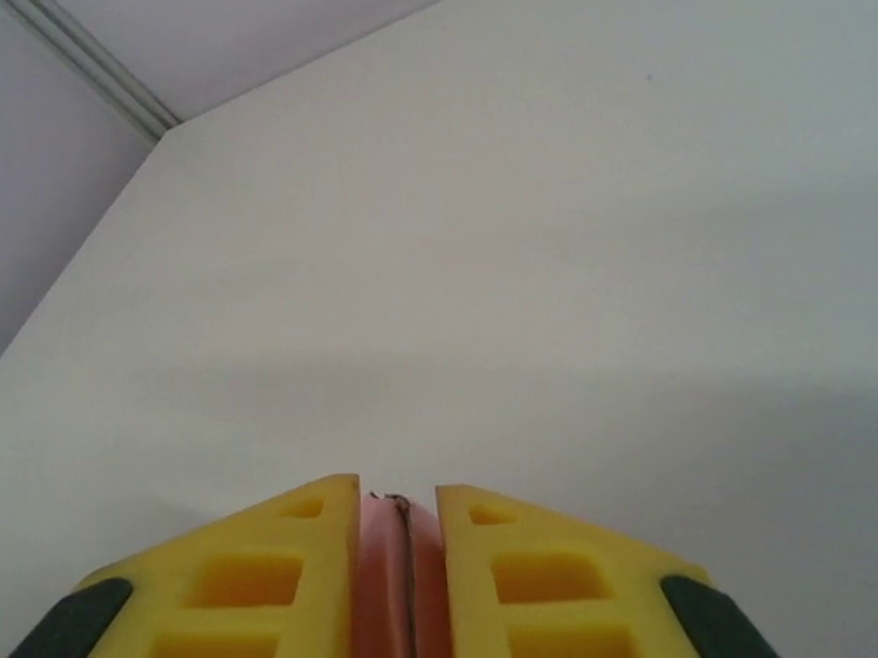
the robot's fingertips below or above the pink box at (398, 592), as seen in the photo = above
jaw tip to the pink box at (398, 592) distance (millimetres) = 17
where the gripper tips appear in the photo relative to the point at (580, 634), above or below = above
